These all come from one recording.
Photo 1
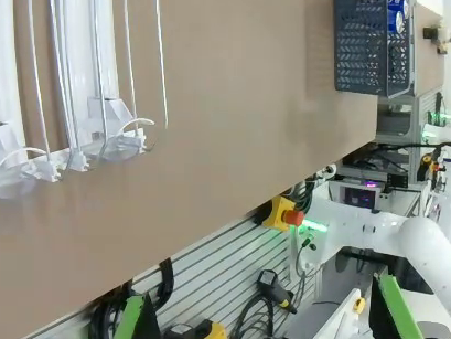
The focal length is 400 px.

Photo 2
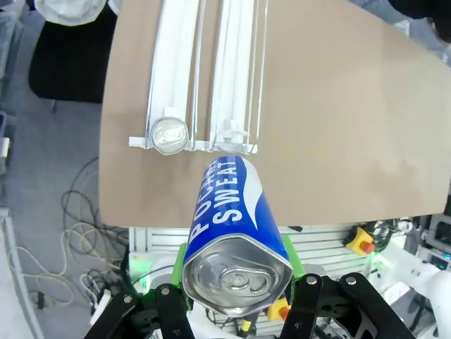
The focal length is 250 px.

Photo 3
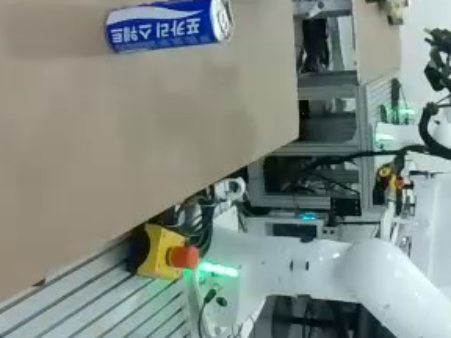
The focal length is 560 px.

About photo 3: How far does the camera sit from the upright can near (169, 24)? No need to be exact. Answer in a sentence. The upright can near (169, 24) has a depth from the camera of 2 feet.
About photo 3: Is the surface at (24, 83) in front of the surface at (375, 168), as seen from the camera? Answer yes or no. Yes.
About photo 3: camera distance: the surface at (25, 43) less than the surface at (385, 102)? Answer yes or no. Yes.
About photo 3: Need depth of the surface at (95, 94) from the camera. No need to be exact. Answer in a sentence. The camera is separated from the surface at (95, 94) by 2 feet.
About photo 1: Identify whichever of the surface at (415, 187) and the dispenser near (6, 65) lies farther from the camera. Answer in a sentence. Of the surface at (415, 187) and the dispenser near (6, 65), the one with the larger depth is the surface at (415, 187).
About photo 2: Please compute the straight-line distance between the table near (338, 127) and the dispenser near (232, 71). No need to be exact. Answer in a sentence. Measured point to point, the table near (338, 127) and the dispenser near (232, 71) are 1 foot apart.
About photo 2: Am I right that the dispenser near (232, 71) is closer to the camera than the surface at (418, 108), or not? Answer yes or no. Yes.
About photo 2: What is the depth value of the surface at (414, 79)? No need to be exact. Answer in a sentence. The surface at (414, 79) lies at roughly 2 feet from the camera.
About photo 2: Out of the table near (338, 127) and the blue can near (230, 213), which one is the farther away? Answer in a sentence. From the camera's viewpoint, the farther of the table near (338, 127) and the blue can near (230, 213) is the table.
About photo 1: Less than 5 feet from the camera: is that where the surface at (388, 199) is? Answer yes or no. No.
